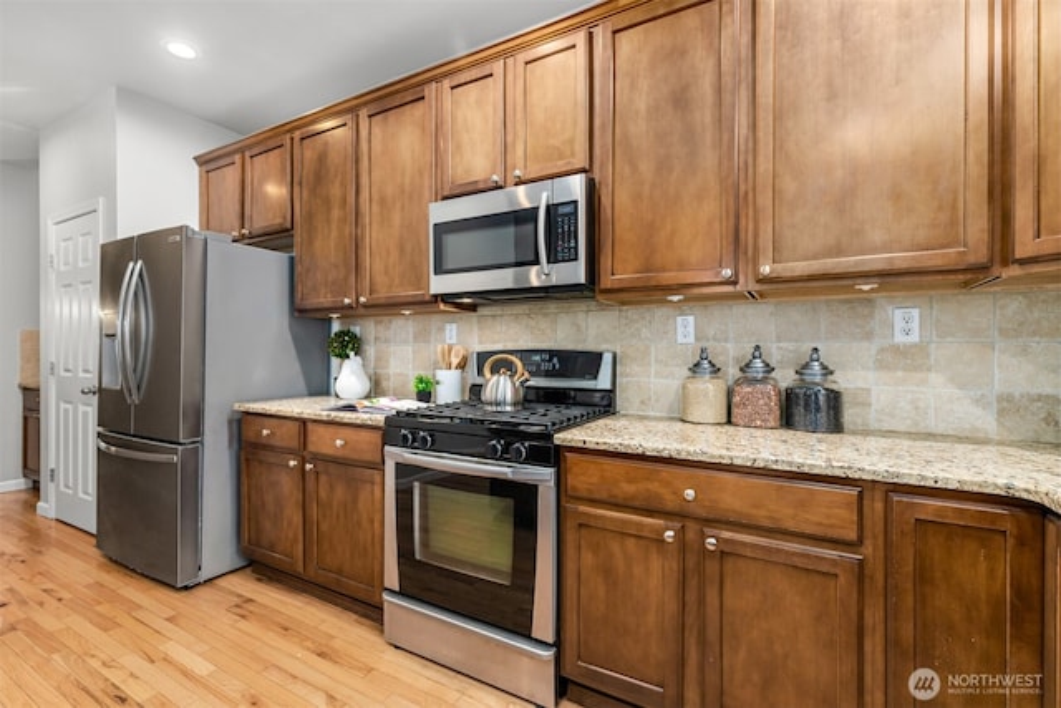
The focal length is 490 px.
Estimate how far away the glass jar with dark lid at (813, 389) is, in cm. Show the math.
Edge pixels: (813, 346), (813, 432)
Actual size ≈ 29.2 cm
Apparent size = 432 - 346 = 86 px
Distance = focal length * actual size / apparent size = 490 * 29.2 / 86 = 166.4 cm
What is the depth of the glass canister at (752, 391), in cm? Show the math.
Edge pixels: (756, 344), (759, 428)
Actual size ≈ 30.4 cm
Apparent size = sqrt((759 - 756)^2 + (428 - 344)^2) = 84 px
Distance = focal length * actual size / apparent size = 490 * 30.4 / 84 = 177.3 cm
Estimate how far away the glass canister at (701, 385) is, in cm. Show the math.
Edge pixels: (704, 346), (704, 424)
Actual size ≈ 29.7 cm
Apparent size = 424 - 346 = 78 px
Distance = focal length * actual size / apparent size = 490 * 29.7 / 78 = 186.6 cm
